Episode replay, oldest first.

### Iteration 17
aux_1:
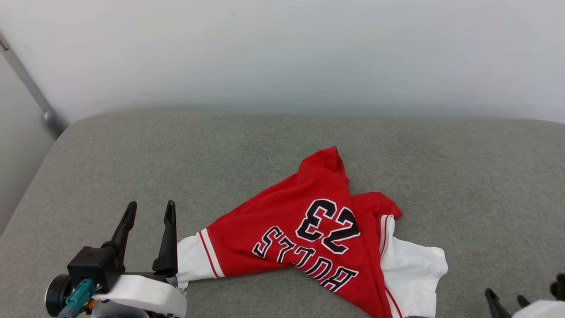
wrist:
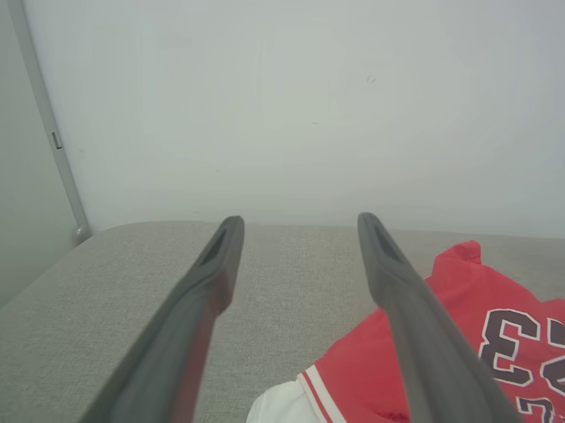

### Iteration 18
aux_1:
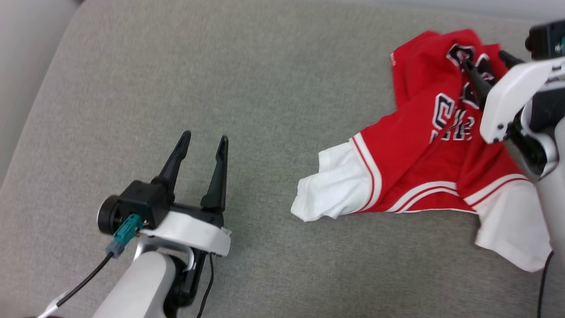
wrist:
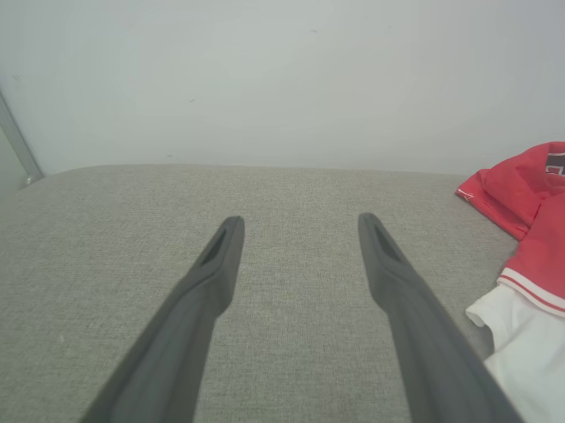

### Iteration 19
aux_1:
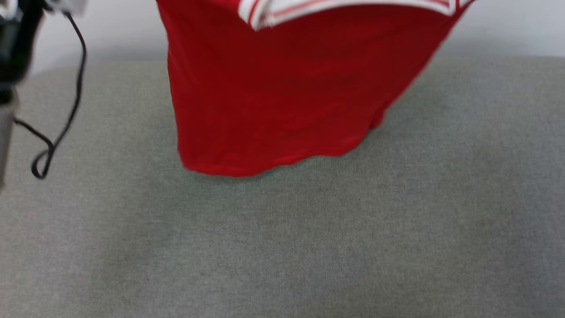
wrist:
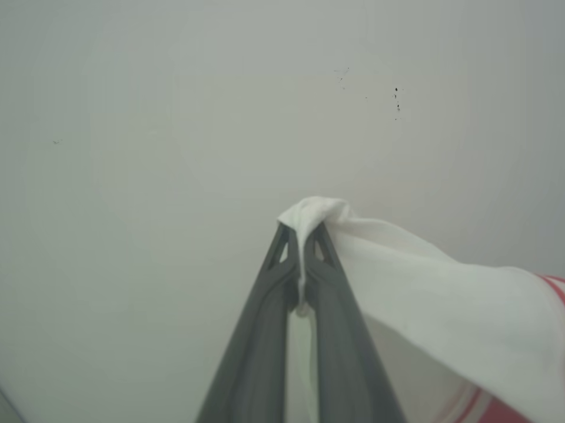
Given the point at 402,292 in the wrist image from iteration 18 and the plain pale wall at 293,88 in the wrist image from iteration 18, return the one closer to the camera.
point at 402,292 in the wrist image from iteration 18

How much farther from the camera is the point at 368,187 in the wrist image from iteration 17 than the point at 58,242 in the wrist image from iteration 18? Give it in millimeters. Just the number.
367

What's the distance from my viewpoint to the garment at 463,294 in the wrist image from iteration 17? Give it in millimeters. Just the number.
287

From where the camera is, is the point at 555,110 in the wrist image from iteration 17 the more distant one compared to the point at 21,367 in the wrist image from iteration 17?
Yep

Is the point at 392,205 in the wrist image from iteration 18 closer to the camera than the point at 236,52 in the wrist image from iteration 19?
Yep

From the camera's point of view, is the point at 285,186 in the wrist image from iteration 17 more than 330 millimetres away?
Yep

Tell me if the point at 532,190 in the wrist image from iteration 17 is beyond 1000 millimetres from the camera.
Nope

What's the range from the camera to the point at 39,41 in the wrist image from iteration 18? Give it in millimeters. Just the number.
476

